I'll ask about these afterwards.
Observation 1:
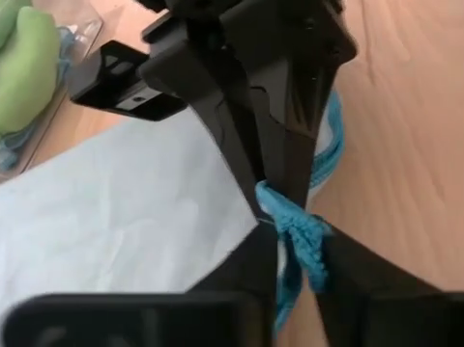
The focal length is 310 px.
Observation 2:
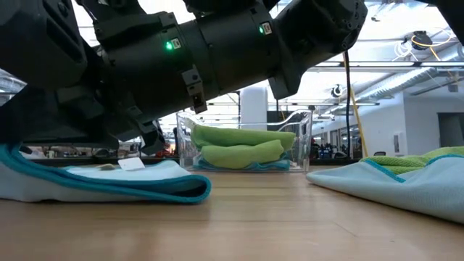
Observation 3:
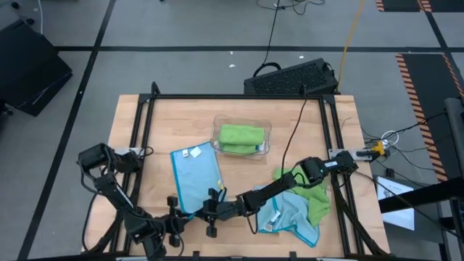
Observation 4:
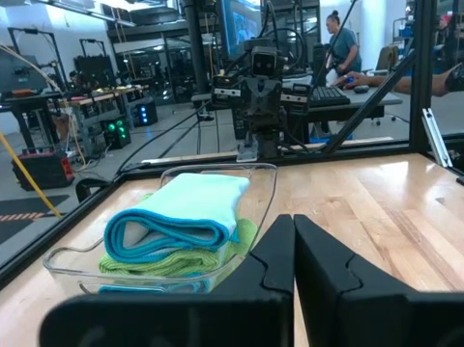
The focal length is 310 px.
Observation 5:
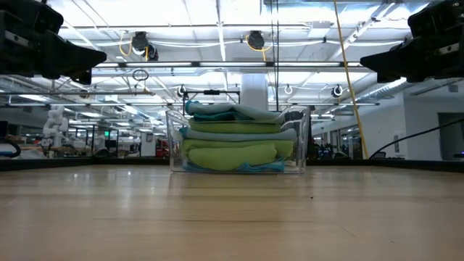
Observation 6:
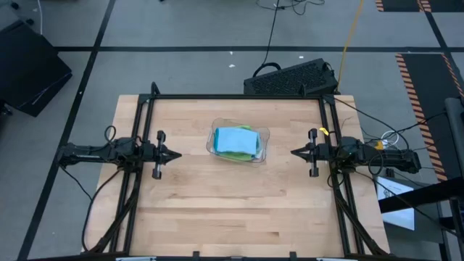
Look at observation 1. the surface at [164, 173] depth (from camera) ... 22 cm
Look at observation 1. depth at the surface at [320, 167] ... 15 cm
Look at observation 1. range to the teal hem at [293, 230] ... 9 cm
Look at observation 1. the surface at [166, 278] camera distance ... 18 cm
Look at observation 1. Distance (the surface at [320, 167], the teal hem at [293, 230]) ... 7 cm
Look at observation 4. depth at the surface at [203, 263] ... 26 cm
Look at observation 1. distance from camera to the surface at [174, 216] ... 20 cm
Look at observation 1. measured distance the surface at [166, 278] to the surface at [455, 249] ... 14 cm
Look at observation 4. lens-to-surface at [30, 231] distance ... 261 cm
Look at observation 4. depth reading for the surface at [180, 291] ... 25 cm
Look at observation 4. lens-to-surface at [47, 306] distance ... 39 cm
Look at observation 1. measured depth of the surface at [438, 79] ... 15 cm
